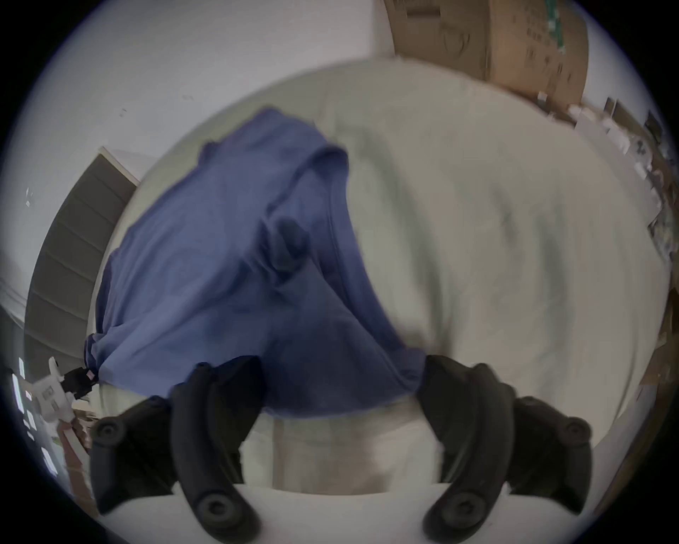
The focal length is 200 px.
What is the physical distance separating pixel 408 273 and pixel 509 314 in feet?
0.24

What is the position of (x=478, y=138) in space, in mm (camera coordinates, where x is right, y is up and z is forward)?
(167, 160, 168)

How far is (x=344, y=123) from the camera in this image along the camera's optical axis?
0.23 m

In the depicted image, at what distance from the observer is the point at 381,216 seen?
0.15m

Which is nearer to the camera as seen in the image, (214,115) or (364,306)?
(364,306)

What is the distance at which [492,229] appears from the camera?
12.2cm

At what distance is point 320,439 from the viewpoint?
0.317 ft

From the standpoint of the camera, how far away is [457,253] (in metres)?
0.12

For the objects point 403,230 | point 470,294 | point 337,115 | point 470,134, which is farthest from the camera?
point 337,115

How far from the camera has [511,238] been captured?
115mm

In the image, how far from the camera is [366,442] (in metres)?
0.09

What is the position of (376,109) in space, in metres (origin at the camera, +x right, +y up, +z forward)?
(0.055, 0.240, 0.232)

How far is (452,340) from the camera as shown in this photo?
10.2 centimetres

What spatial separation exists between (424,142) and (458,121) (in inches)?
3.64

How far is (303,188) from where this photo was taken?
0.22 meters

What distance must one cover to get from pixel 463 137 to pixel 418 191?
12.5cm

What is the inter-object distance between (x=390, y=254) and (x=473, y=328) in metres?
0.07

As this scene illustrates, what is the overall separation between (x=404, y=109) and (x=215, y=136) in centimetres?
46.8

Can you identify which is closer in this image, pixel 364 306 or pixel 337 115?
pixel 364 306

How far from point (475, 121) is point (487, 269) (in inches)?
9.46

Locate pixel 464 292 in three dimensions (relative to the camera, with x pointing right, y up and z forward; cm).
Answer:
(7.9, -1.3, 11.1)

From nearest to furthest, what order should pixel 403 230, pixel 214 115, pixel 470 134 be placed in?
1. pixel 403 230
2. pixel 470 134
3. pixel 214 115

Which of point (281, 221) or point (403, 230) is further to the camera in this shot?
point (281, 221)
